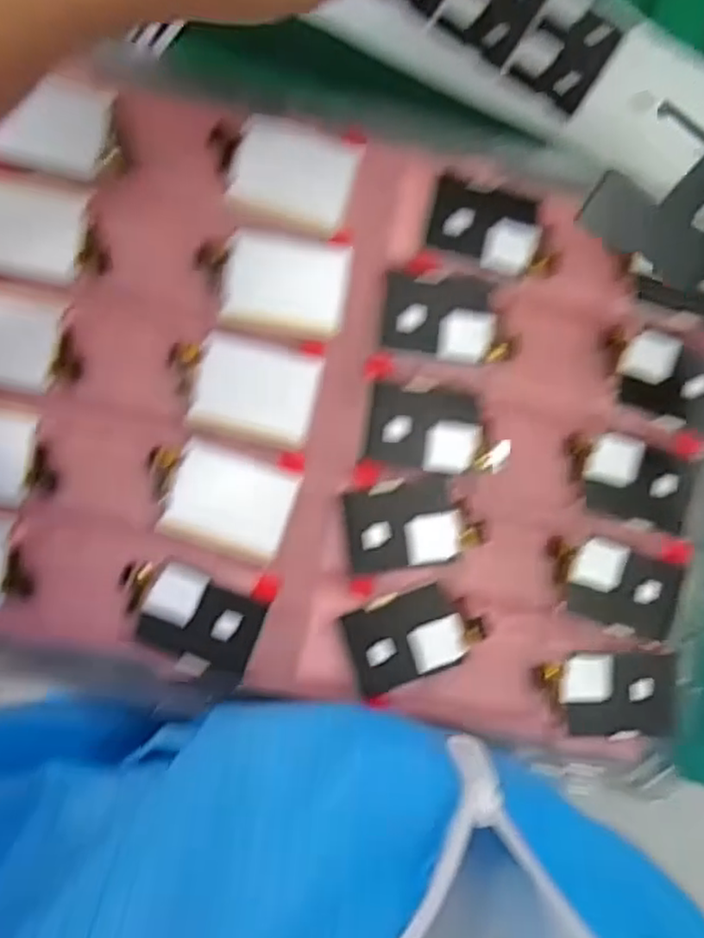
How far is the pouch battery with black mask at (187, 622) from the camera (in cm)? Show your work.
Opposite edges: (122, 583), (257, 640)
Real size ≈ 5.7 cm
Size in pixels = sqrt((257 - 122)^2 + (640 - 583)^2) = 147 px
Focal length ≈ 660 px
Depth = focal length * real size / size in pixels = 660 * 5.7 / 147 = 25.6 cm
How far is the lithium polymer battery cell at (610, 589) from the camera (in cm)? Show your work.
Opposite edges: (552, 554), (679, 599)
Real size ≈ 5.5 cm
Size in pixels = sqrt((679 - 552)^2 + (599 - 554)^2) = 135 px
Depth = focal length * real size / size in pixels = 660 * 5.5 / 135 = 26.9 cm
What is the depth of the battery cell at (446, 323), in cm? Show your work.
Opposite edges: (380, 319), (496, 319)
Real size ≈ 4.7 cm
Size in pixels = 496 - 380 = 116 px
Depth = focal length * real size / size in pixels = 660 * 4.7 / 116 = 26.7 cm
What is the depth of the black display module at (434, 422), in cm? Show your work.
Opposite edges: (365, 428), (509, 445)
Real size ≈ 5.8 cm
Size in pixels = sqrt((509 - 365)^2 + (445 - 428)^2) = 145 px
Depth = focal length * real size / size in pixels = 660 * 5.8 / 145 = 26.4 cm
